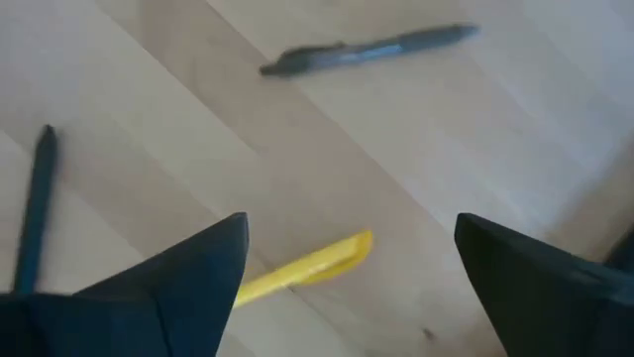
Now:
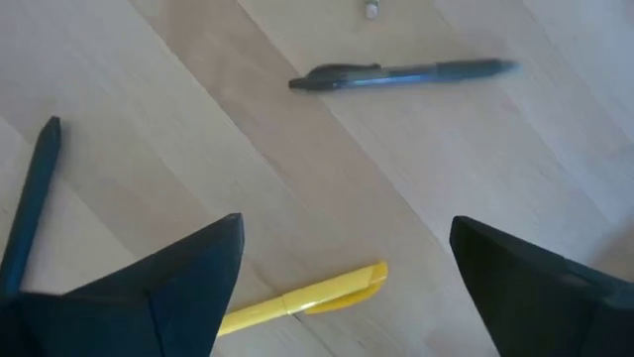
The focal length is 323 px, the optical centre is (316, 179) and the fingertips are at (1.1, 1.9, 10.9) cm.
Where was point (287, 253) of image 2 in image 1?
[277, 231]
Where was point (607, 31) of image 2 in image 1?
out of view
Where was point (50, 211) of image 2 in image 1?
[53, 213]
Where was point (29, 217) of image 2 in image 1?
[35, 220]
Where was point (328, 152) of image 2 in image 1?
[305, 132]
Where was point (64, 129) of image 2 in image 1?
[59, 136]
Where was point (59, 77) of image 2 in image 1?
[49, 88]
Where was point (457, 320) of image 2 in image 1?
[444, 282]
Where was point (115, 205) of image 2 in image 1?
[113, 203]
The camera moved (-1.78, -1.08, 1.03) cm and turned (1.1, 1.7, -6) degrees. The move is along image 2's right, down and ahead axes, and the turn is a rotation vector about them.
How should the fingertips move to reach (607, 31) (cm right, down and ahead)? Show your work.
Match in image 1: out of view, so can't triangulate
Depth by eye ≈ 21.8 cm
Right of the camera ≈ 19.9 cm
Down from the camera ≈ -10.1 cm
From the fingertips = (right, down, depth) - fingertips = (19.9, -10.1, 21.8) - (1.1, 1.9, 10.9) = (18.8, -12.0, 10.9) cm
Between the fingers? no
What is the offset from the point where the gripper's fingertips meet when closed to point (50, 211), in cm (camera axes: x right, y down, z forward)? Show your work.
Match in image 1: (53, 213)
Lens distortion: small
With the camera's turn undone = (53, 213) rotated by (-1.1, -1.7, 6) degrees = (34, 191)
Shift in y = 191 - 211 = -20 px
Pixels from centre = 191 - 179 = 12 px
Depth = (focal length × move down - pixels from centre × move ahead) / shift = (323 × (-1.08) - 12 × 1.03) / (-20) = (-348.84 - 12.36) / (-20) = -361.2 / (-20) = 18.1 cm
Right of the camera ≈ -15.1 cm
Down from the camera ≈ 1.9 cm
From the fingertips = (right, down, depth) - fingertips = (-15.1, 1.9, 18.1) - (1.1, 1.9, 10.9) = (-16.2, 0.0, 7.2) cm
Between the fingers? no
